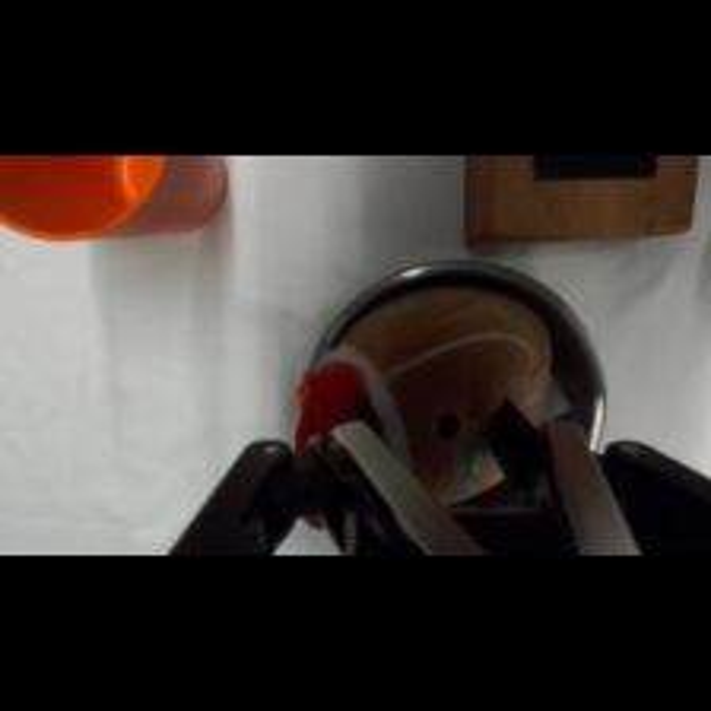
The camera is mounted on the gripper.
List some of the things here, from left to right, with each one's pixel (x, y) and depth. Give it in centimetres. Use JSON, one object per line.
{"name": "orange cup", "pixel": [49, 198], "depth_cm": 15.8}
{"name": "wooden block", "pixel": [509, 198], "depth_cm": 16.5}
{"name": "metal bowl", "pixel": [576, 369], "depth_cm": 16.4}

